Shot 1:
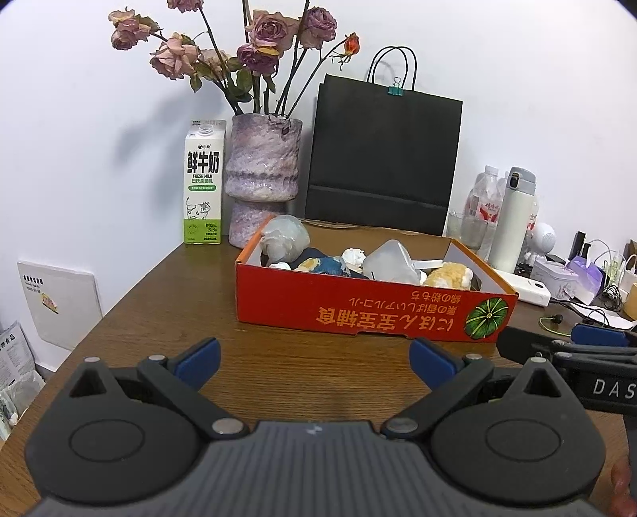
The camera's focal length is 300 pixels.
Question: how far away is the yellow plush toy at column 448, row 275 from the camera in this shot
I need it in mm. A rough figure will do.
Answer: 333 mm

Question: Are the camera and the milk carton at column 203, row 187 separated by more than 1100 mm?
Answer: no

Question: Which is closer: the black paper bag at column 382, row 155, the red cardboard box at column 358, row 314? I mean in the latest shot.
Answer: the red cardboard box

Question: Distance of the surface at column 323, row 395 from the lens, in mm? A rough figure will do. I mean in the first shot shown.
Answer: 235 mm

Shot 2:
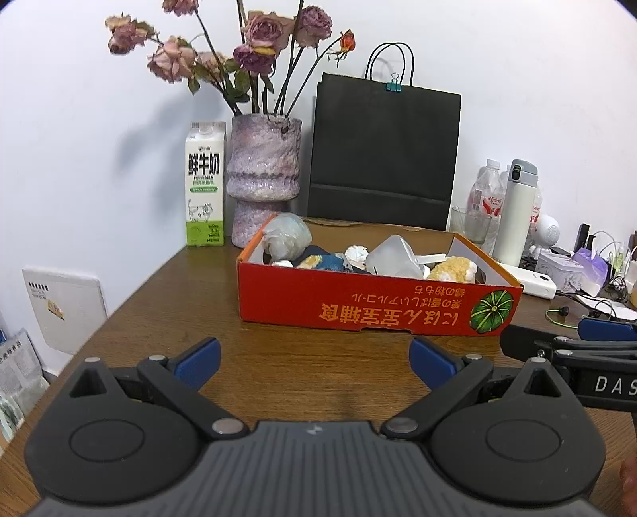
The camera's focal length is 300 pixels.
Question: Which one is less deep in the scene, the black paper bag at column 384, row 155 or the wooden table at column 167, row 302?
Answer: the wooden table

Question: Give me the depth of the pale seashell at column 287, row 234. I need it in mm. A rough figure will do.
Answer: 369 mm

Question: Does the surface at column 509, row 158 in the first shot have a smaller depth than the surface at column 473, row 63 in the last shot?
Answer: no

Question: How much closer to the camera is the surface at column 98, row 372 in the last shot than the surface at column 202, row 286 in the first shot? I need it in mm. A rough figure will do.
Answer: 318 mm

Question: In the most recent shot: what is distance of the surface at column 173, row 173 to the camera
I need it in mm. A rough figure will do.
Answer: 586 mm

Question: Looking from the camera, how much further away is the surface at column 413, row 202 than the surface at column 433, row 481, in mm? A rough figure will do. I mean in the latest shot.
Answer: 459 mm

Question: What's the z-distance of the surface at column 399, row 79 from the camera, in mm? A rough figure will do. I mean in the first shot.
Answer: 514 mm

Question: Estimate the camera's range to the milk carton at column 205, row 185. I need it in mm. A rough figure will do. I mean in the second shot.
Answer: 499 mm

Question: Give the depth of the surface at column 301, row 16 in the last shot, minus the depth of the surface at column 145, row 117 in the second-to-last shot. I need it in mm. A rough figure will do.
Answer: -208 mm

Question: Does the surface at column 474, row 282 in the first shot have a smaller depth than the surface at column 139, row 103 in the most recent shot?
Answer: yes

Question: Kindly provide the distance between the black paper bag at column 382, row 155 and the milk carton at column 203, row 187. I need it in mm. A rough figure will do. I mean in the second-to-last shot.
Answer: 322 mm

